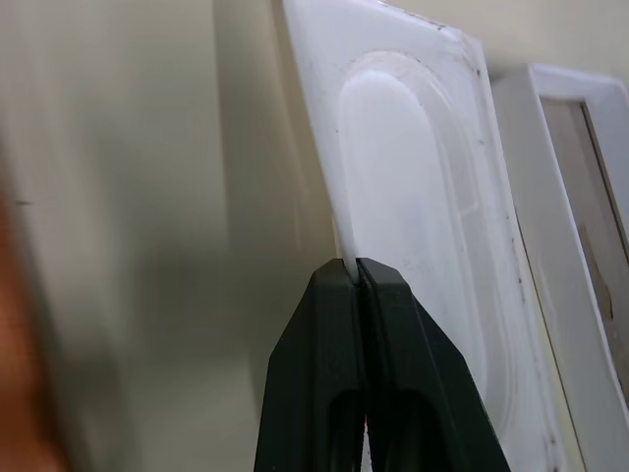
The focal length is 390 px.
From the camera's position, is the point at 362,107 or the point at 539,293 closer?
the point at 362,107

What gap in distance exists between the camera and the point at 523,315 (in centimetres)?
14.7

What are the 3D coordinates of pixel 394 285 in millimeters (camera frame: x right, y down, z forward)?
(16, 9, 76)

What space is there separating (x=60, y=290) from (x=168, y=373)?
3.1 centimetres

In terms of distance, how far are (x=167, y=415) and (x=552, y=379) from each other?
15.0 cm

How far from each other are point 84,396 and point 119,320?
0.018 metres

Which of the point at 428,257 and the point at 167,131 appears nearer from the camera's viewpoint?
the point at 167,131

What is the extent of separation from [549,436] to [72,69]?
0.197 meters

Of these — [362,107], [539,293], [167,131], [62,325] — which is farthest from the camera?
[539,293]

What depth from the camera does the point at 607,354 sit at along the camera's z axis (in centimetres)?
16.6

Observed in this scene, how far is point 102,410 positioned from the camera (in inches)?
3.38

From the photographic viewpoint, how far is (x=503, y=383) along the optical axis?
0.138 metres

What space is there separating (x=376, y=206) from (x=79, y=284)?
8.6 centimetres

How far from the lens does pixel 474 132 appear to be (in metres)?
0.155

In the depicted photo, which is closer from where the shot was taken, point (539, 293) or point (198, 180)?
point (198, 180)

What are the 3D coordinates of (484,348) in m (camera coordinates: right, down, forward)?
(0.061, 0.040, 0.139)

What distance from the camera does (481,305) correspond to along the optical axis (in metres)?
0.141

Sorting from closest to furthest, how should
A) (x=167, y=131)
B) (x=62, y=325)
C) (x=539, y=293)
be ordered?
(x=62, y=325)
(x=167, y=131)
(x=539, y=293)

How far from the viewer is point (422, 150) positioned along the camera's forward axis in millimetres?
144

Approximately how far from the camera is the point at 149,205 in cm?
10.0

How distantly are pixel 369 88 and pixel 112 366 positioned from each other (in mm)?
114

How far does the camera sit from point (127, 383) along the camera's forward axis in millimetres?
89

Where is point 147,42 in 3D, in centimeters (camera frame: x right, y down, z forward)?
(-4.7, -5.5, 10.9)
